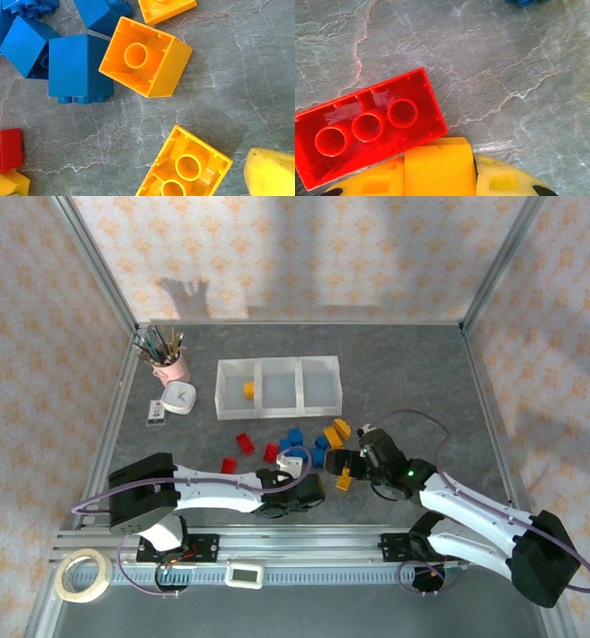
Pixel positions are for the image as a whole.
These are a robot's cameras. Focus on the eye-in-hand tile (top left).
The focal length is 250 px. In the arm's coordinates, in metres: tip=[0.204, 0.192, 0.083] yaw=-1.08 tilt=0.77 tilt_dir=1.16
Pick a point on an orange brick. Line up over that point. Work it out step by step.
Orange brick: at (176, 184)
Where the gripper would land: (164, 141)
Error right in the picture ≈ 0.003 m
Error up in the picture ≈ -0.023 m
Picture right, in the arm's axes = (cos(yaw), sin(yaw)) = (cos(-1.08), sin(-1.08)) = (0.471, -0.882)
Picture up, in the arm's axes = (-sin(yaw), cos(yaw)) = (0.882, 0.471)
Move = error right × picture right + error up × picture up = 0.003 × (0.471, -0.882) + (-0.023) × (0.882, 0.471) = (-0.019, -0.013) m
Goal = tip + move = (0.204, 0.192) + (-0.019, -0.013) = (0.185, 0.179) m
Distance to move = √((-0.019)² + (-0.013)²) = 0.023 m
Lined up before moving (within 0.02 m)? 0.023 ≥ 0.02, so no
